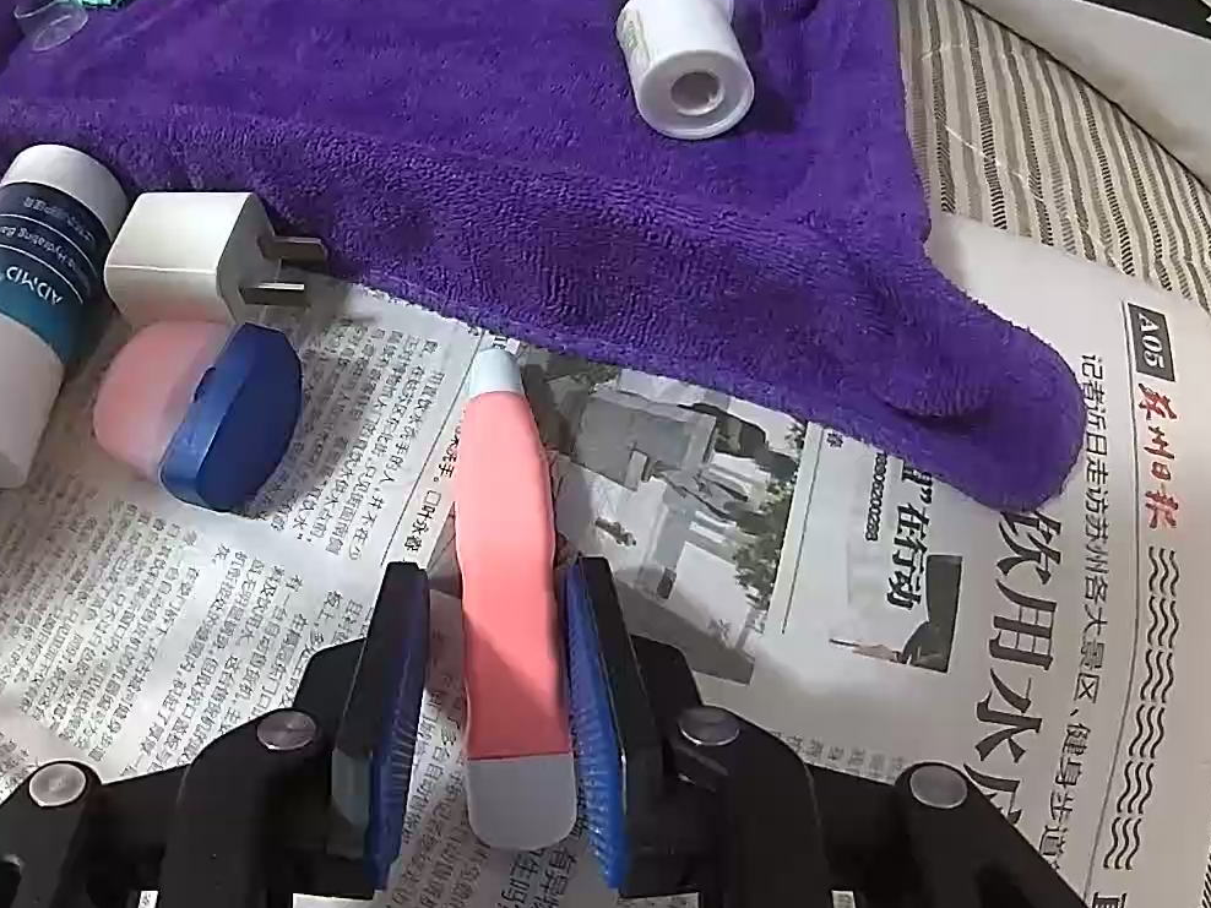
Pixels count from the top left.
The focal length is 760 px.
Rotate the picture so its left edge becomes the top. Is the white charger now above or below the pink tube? above
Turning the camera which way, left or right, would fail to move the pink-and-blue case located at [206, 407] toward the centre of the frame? right
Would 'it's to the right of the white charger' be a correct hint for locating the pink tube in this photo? yes
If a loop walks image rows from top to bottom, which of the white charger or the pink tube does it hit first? the white charger
